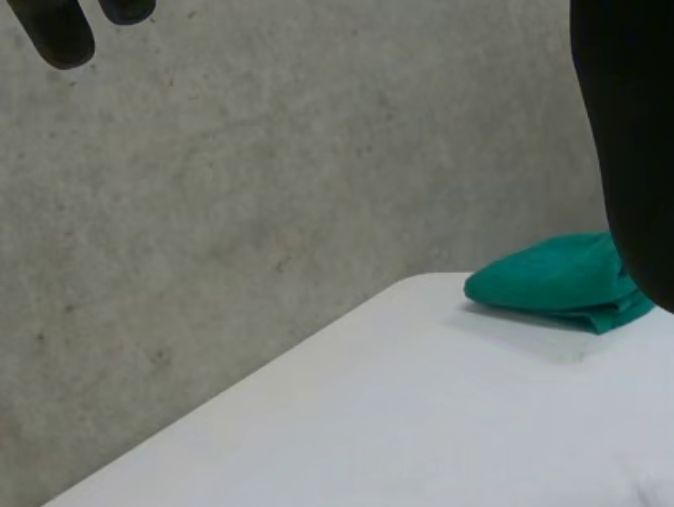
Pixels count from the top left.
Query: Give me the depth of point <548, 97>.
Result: 54.9 inches
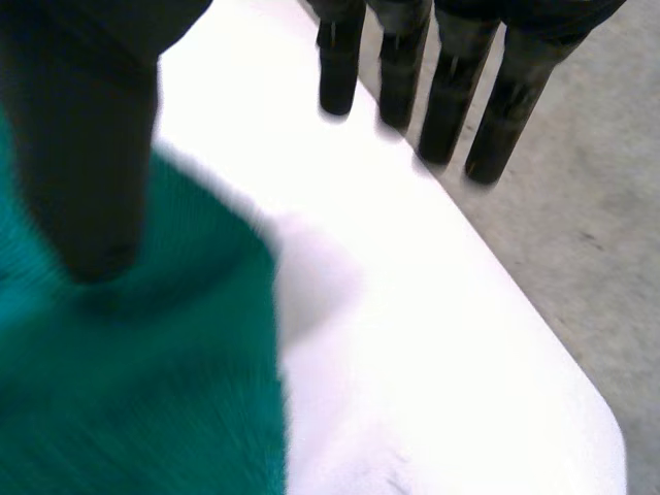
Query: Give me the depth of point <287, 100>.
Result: 16.9 inches
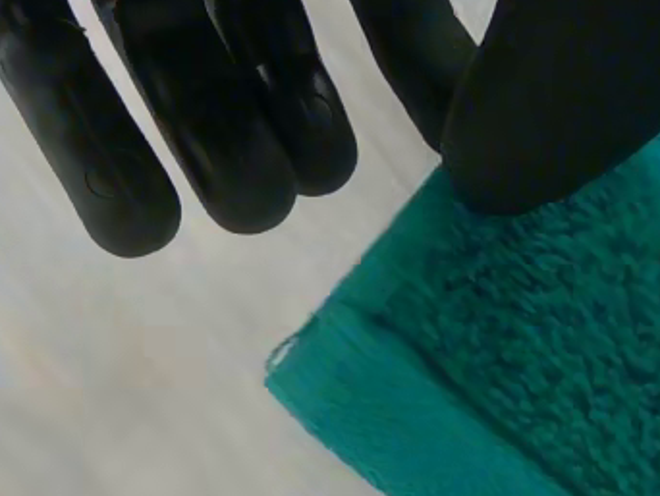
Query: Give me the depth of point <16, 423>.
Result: 20.8 inches
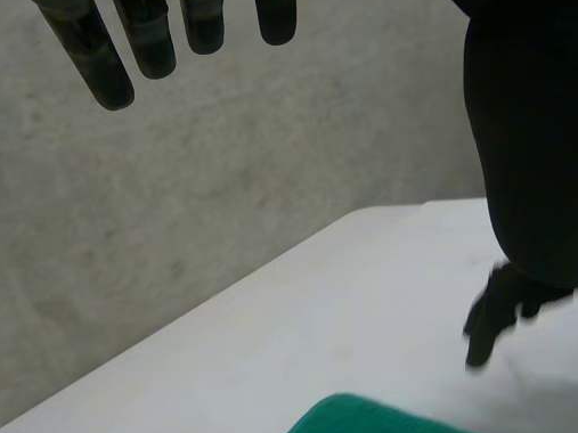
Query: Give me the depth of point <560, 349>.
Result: 14.4 inches
